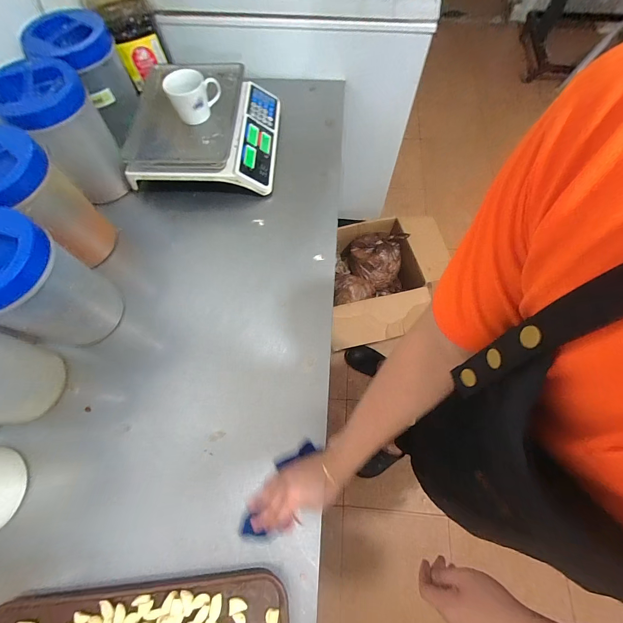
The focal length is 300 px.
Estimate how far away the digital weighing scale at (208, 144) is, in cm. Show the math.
Edges: (121, 150), (277, 149)
Actual size ~ 38.9 cm
Apparent size = sqrt((277 - 121)**2 + (150 - 149)**2) = 156 px
Depth = focal length * actual size / apparent size = 300 * 38.9 / 156 = 74.8 cm
